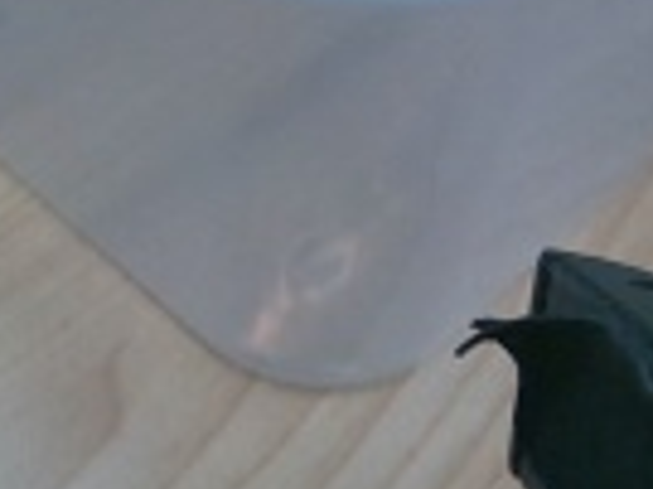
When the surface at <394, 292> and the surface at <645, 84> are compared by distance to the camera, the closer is the surface at <394, 292>.
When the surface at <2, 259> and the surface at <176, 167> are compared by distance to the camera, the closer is the surface at <176, 167>.
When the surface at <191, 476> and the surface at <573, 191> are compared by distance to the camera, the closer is the surface at <191, 476>.
